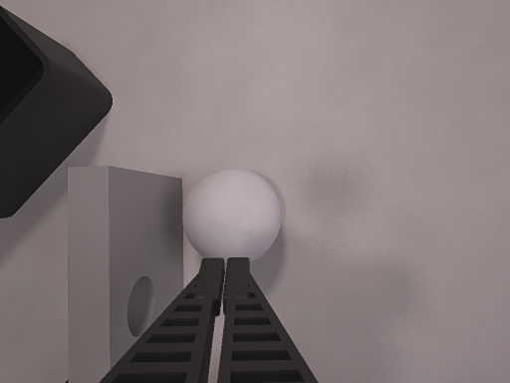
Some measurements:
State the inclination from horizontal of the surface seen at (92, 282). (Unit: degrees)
0

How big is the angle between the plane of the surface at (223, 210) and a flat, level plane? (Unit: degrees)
9

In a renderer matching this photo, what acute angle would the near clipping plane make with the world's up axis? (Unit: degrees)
82

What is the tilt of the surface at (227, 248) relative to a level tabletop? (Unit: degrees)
35

